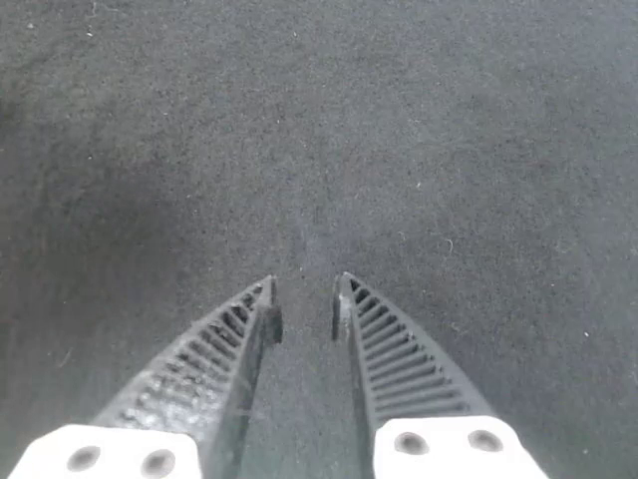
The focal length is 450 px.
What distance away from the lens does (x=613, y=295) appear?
16.6 centimetres

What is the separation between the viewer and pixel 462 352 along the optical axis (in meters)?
0.160

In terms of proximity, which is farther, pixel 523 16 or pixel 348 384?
pixel 523 16

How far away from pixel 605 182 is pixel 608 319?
54 mm

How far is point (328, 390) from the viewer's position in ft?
0.518

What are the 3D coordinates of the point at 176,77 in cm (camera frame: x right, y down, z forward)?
(-5.9, -6.7, 19.7)

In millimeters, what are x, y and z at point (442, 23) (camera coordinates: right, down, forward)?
(57, -93, 202)

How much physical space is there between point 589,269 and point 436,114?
0.084 metres

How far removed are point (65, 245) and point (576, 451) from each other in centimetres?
19.6

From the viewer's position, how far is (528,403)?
0.508ft

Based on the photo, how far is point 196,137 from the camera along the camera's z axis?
0.616 feet

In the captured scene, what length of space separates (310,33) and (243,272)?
0.112 m

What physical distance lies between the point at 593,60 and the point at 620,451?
6.13 inches

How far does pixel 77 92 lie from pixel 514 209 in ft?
0.616

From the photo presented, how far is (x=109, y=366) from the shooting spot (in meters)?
0.161

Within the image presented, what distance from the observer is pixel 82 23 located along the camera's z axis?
206mm

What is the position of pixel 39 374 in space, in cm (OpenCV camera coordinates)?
(-9.7, 5.0, 16.1)

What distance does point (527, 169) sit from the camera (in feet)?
0.595

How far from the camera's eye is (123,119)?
191 mm
